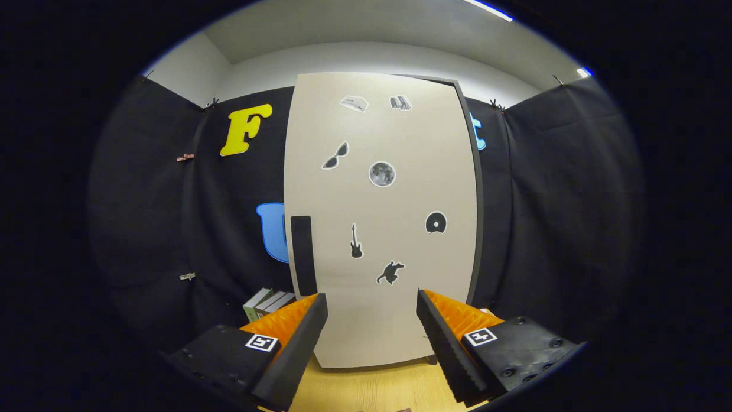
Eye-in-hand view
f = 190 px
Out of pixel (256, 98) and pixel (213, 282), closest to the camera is pixel (213, 282).
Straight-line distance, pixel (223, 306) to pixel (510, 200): 184.0 cm.
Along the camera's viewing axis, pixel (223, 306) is 69.6 cm out.
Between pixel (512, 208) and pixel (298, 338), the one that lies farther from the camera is pixel (512, 208).
